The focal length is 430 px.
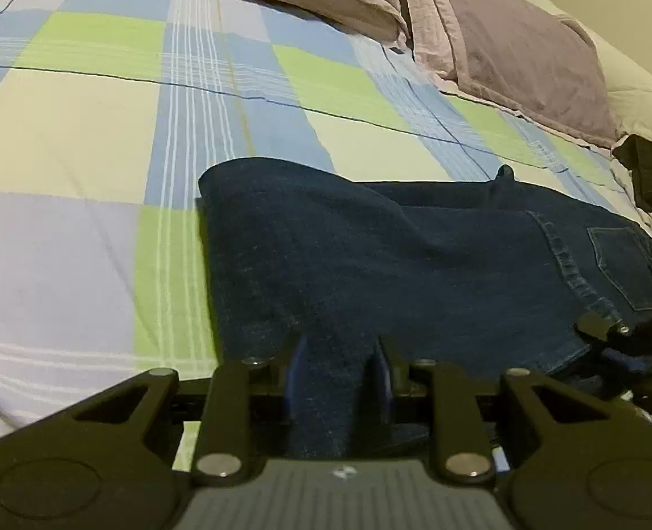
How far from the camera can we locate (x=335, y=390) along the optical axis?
155 millimetres

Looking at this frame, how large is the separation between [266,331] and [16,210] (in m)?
0.151

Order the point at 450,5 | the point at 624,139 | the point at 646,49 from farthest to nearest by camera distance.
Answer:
the point at 646,49
the point at 624,139
the point at 450,5

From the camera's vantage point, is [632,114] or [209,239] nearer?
[209,239]

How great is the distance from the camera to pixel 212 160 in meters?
0.282

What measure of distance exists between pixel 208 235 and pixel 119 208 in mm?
56

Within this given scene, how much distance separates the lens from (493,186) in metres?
0.358

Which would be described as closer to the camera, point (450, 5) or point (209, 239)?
point (209, 239)

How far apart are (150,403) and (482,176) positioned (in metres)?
0.456

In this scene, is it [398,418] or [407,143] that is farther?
[407,143]

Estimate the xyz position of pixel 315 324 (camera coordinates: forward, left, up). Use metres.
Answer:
(0.175, 0.004, -0.024)

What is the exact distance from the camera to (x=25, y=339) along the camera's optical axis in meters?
0.143

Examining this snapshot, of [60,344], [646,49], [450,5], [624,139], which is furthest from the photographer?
[646,49]

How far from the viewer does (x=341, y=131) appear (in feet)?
1.291

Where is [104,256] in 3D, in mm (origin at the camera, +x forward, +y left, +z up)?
(192, 110, 3)

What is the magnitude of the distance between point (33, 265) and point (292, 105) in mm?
293

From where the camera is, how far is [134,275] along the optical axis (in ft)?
0.632

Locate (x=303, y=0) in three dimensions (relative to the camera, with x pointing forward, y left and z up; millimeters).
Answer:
(592, 41, 425)

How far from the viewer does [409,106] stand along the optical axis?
0.522m

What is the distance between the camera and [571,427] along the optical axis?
0.061 m

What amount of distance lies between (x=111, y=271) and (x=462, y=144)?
447 millimetres

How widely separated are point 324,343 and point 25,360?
12.5cm

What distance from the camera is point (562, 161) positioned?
669 millimetres
